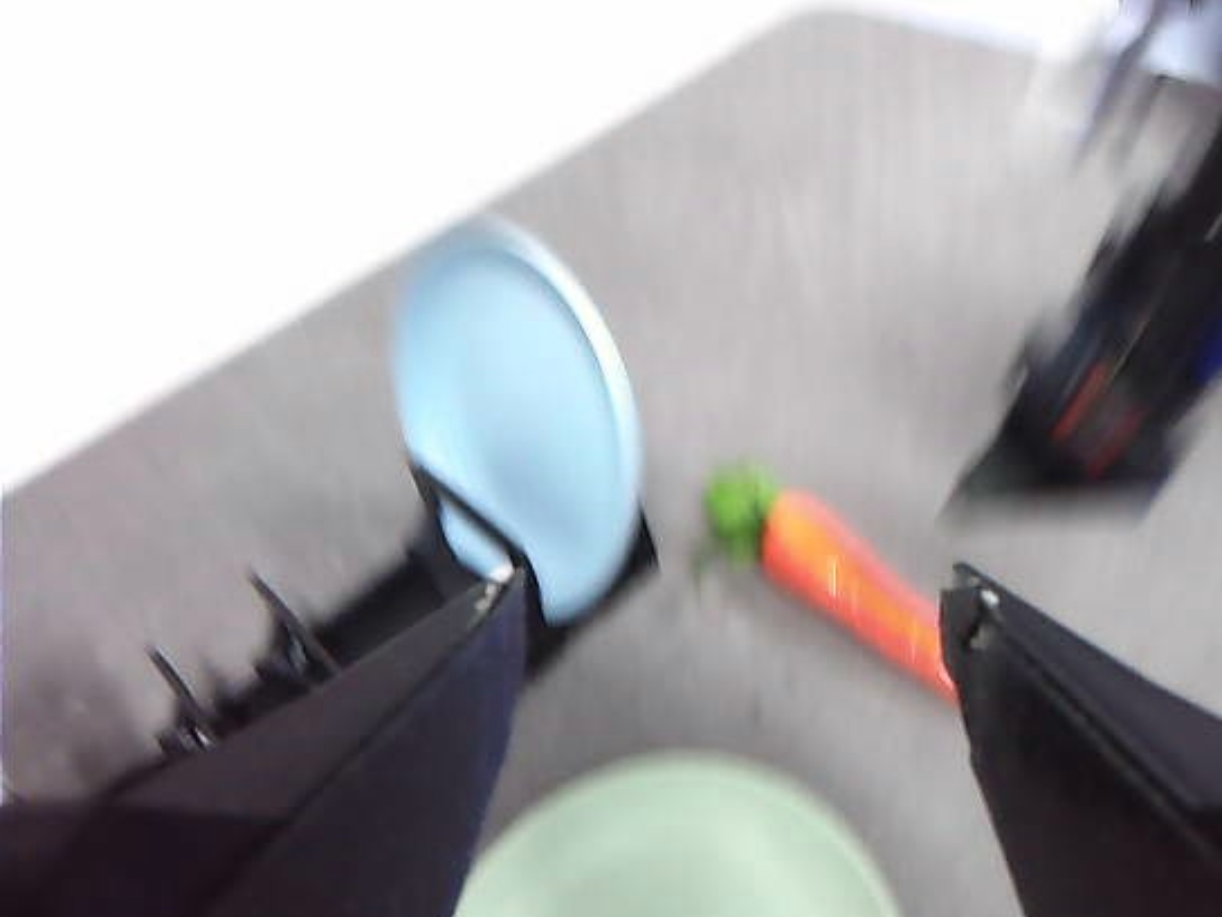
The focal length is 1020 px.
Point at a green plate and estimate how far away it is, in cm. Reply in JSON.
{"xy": [677, 852], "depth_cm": 46.2}
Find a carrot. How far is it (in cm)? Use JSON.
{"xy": [854, 578], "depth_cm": 52.1}
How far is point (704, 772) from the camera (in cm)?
48.3
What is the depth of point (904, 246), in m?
0.751
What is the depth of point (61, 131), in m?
0.667
